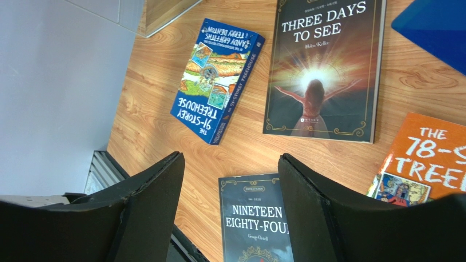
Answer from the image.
**Question:** If a background remover erased everything farther away than the nearer of the blue book at column 227, row 48 and the orange Treehouse book at column 421, row 175, would the blue book at column 227, row 48 survive?
**Answer:** no

**Question:** If this image is rotated 90 degrees clockwise, would the orange Treehouse book at column 421, row 175 end up below or above the gripper?
**Answer:** below

**Question:** Suppose someone insists the orange Treehouse book at column 421, row 175 is not closer to the camera than the blue book at column 227, row 48. Are they wrong or right?
**Answer:** wrong

**Question:** An arrow in the image starts at the blue book at column 227, row 48 and ends at the orange Treehouse book at column 421, row 175. Ignoring vertical movement, which way does it point, right or left?
**Answer:** right

**Question:** Sweeping the dark book at column 321, row 106 away from the blue book at column 227, row 48 means moving it which way in the image, left or right?
**Answer:** right

**Question:** If the gripper's lateral error is its position minus the dark book at column 321, row 106's, with leftward positive in the camera view, is that error positive or negative?
**Answer:** positive

